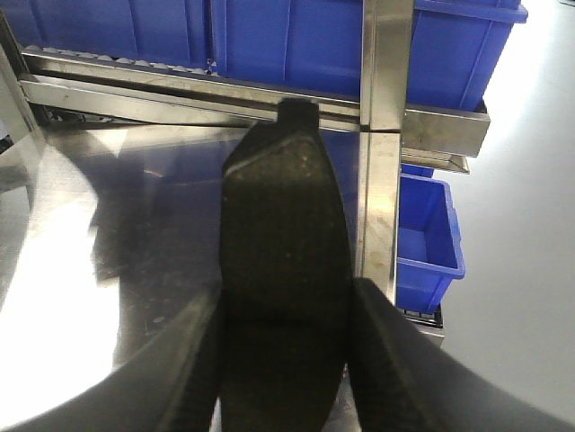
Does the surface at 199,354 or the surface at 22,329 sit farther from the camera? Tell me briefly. The surface at 22,329.
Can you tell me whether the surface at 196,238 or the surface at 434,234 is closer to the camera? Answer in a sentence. It's the surface at 196,238.
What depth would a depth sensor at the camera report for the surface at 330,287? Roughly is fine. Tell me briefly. 4 in or so.
